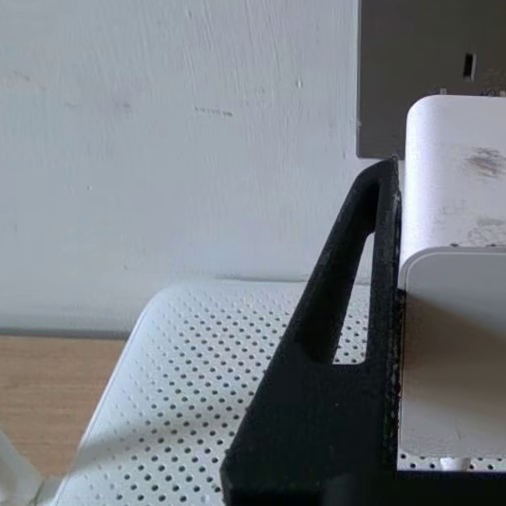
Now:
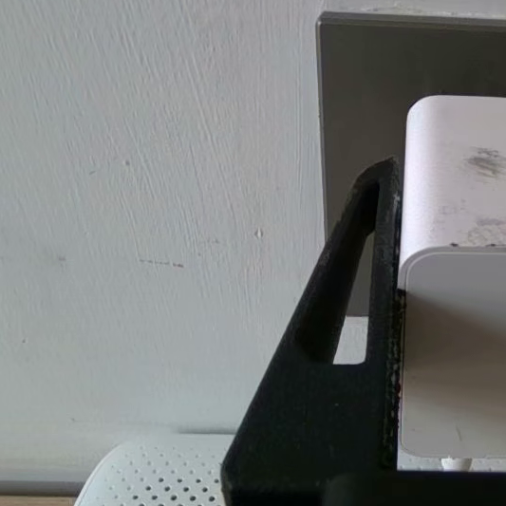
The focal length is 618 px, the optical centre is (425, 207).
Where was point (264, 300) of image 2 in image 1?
[299, 148]
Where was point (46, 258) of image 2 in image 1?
[114, 106]
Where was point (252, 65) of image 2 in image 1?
out of view
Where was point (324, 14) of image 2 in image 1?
out of view
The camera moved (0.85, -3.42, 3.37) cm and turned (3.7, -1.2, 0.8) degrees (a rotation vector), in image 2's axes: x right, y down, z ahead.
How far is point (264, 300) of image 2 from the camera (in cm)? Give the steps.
Same point in image 1: (299, 148)
Lens distortion: small
Corrected for the turn = (299, 148) rotated by (-3.7, 1.2, -0.8) degrees = (312, 190)
Disparity in y = 190 − 300 = -110 px
Pixels from centre = 190 − 207 = -17 px
Depth = (focal length × move down − pixels from centre × move ahead) / disparity = (618 × (-3.42) − (-17) × 3.37) / (-110) = (-2113.56 − (-57.29)) / (-110) = -2056.27 / (-110) = 18.7 cm
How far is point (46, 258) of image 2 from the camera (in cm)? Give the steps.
Same point in image 1: (114, 106)
Lens distortion: small
Corrected for the turn = (114, 106) rotated by (-3.7, 1.2, -0.8) degrees = (131, 152)
Disparity in y = 152 − 258 = -106 px
Pixels from centre = 152 − 207 = -55 px
Depth = (focal length × move down − pixels from centre × move ahead) / disparity = (618 × (-3.42) − (-55) × 3.37) / (-106) = (-2113.56 − (-185.35)) / (-106) = -1928.21 / (-106) = 18.2 cm
